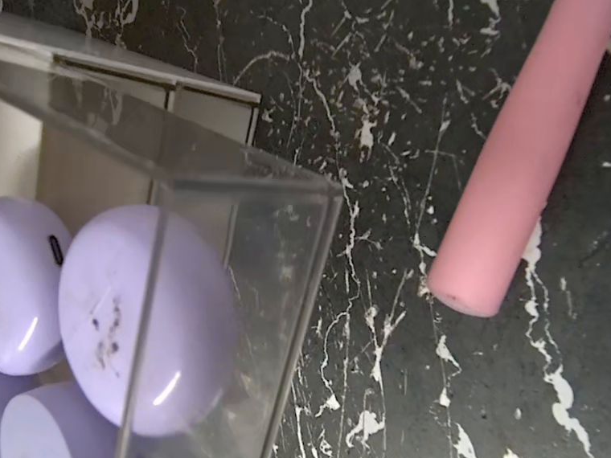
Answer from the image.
Input: In this picture, how far from the camera is point (502, 85) in cm? Just the number.
Output: 18.5
Input: distance point (470, 163) and point (502, 85)
Give it in cm. Just the number.
Output: 2.6
Input: I need the depth offset of point (125, 16) relative to point (470, 163), please. Give it in cm. Just the number.
Output: 11.1
Input: Along the viewing direction, how far away is point (268, 141) in cm? Just the number.
Output: 24.7
Input: From the camera, how far is point (313, 2) in cm? Just the number.
Output: 23.0
